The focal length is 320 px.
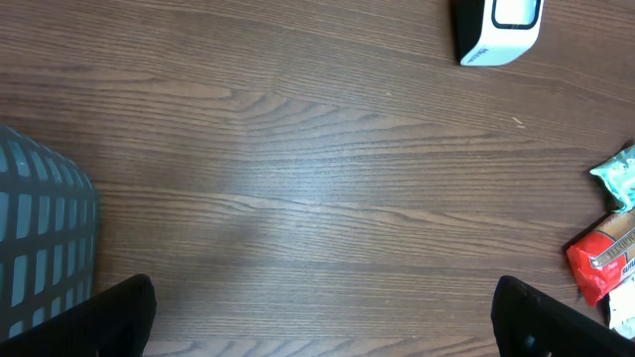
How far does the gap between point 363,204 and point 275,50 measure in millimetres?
220

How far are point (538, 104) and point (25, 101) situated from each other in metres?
0.656

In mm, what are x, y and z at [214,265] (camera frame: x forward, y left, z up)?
(359, 117, -96)

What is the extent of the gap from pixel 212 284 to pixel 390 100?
314 mm

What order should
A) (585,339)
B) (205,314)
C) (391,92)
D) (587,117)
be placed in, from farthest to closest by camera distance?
(587,117) → (391,92) → (205,314) → (585,339)

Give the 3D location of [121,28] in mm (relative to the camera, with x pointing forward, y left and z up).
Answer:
(353, 219, 168)

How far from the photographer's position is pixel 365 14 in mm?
427

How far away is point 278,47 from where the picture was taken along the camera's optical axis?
39.5 cm

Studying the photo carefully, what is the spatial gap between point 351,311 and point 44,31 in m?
0.461

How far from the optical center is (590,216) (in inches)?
19.54

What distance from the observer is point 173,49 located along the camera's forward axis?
365mm

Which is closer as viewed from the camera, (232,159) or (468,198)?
(232,159)

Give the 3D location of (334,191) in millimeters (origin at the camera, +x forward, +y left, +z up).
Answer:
(399, -19, -15)

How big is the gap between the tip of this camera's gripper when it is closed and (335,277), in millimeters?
309

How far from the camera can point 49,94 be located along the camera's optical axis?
0.332m

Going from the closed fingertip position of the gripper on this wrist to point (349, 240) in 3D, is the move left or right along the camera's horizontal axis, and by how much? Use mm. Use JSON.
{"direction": "right", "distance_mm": 39}

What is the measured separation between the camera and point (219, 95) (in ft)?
1.226

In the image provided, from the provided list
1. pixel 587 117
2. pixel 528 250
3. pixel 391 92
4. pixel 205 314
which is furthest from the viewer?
pixel 587 117

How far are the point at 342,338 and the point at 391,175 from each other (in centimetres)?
21.1

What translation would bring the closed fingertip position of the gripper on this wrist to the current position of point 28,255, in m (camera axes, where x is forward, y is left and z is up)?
(0.091, 0.169, -0.011)

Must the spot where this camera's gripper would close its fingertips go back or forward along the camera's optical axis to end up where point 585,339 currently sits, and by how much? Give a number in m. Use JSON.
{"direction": "back", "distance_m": 0.034}

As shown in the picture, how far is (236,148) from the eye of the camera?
1.227ft

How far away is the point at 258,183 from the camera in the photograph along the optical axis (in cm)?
37.7

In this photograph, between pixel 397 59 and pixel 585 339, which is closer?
pixel 585 339

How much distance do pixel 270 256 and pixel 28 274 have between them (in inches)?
8.74

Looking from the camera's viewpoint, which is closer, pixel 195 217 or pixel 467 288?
pixel 195 217

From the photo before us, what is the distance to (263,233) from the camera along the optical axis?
0.375m
